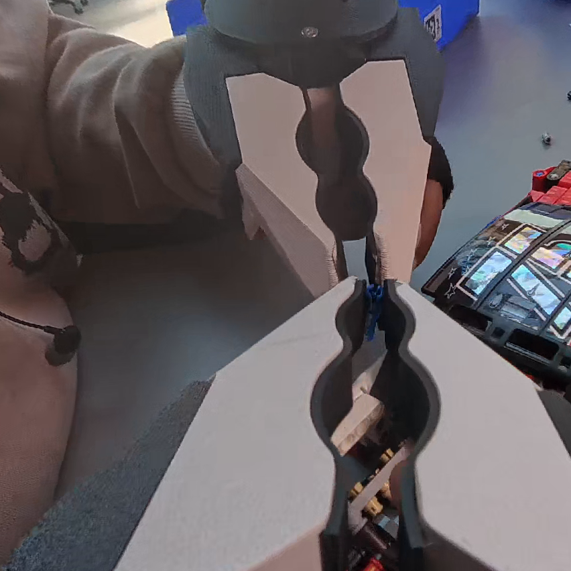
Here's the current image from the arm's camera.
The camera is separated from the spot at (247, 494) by 7.5 centimeters.
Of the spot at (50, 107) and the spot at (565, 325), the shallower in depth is the spot at (565, 325).
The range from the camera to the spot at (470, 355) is 9.8 centimeters.
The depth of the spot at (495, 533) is 6.3 centimeters.
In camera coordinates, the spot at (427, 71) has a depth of 19.5 centimeters.
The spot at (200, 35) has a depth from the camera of 21.5 centimeters.
